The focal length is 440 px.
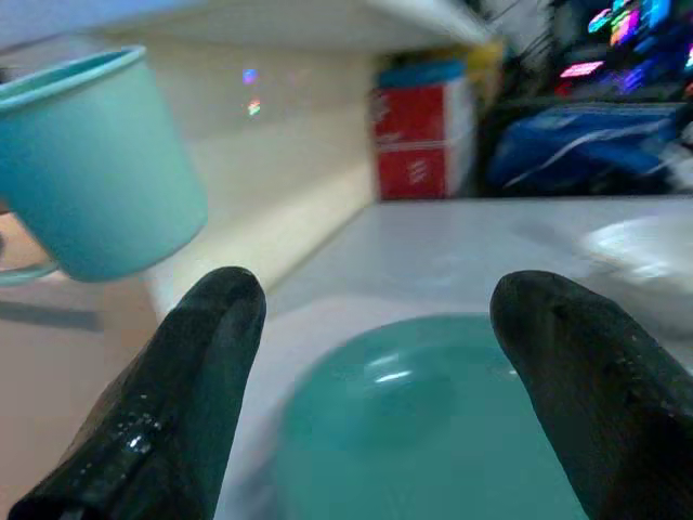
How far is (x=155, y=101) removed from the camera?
0.205 meters

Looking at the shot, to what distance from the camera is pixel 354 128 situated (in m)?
0.764

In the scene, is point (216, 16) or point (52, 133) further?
point (216, 16)

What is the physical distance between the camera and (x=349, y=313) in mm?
420

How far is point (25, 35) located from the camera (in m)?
0.279

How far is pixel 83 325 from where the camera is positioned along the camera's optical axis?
0.399 m

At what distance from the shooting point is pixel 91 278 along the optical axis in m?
0.207

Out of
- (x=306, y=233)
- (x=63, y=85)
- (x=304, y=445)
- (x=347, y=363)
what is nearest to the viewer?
(x=63, y=85)

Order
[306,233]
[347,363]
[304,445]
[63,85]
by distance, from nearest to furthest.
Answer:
1. [63,85]
2. [304,445]
3. [347,363]
4. [306,233]

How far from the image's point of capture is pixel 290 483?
0.686ft

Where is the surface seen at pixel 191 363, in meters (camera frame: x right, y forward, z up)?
(-0.022, 0.063, -0.015)

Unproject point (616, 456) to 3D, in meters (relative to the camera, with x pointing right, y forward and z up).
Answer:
(0.039, 0.063, -0.029)

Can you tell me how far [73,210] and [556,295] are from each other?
0.191 m

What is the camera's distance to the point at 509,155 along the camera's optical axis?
0.827m

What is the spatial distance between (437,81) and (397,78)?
0.076 metres

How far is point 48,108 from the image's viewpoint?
16.6 cm

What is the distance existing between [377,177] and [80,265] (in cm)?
68.7

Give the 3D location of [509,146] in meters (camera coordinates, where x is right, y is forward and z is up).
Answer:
(0.306, 0.826, 0.205)

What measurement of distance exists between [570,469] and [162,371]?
68 millimetres

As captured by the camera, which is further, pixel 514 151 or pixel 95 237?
pixel 514 151

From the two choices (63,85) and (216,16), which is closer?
(63,85)

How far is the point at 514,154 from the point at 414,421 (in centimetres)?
68.4
